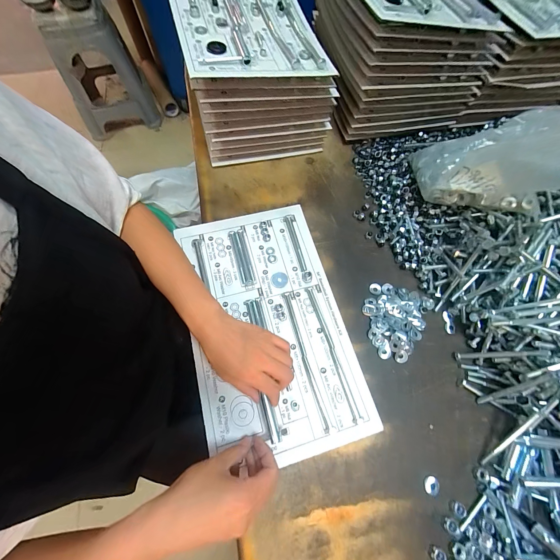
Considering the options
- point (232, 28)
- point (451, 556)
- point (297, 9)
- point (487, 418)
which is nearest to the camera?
point (451, 556)

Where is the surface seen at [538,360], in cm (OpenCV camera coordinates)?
(33.9, 10.6, 33.2)

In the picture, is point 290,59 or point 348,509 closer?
point 348,509

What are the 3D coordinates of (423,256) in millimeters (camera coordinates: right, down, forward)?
(255, -41, 450)

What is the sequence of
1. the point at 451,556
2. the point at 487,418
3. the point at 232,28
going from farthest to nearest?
the point at 232,28
the point at 487,418
the point at 451,556

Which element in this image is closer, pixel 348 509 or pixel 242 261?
pixel 348 509

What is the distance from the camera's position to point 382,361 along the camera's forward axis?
396 mm

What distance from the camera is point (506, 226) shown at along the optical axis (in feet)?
1.321

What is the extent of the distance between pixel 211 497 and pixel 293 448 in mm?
126

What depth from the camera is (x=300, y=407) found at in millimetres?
363

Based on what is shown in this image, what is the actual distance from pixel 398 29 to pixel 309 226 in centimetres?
33.5

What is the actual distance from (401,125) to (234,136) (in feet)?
1.179

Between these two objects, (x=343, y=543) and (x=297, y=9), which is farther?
(x=297, y=9)

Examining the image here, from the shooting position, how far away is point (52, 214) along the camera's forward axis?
21.2 centimetres

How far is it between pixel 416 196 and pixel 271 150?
0.299 metres

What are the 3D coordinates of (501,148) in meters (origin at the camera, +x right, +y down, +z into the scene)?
(0.310, -0.184, 0.355)

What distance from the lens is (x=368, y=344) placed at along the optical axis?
0.405m

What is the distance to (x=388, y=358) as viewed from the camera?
39.6 cm

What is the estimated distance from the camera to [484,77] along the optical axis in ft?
1.591

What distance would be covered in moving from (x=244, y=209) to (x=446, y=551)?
569 mm

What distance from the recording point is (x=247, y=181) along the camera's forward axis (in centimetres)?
51.1

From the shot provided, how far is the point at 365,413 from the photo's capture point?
14.25 inches

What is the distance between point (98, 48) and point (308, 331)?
170.9 centimetres
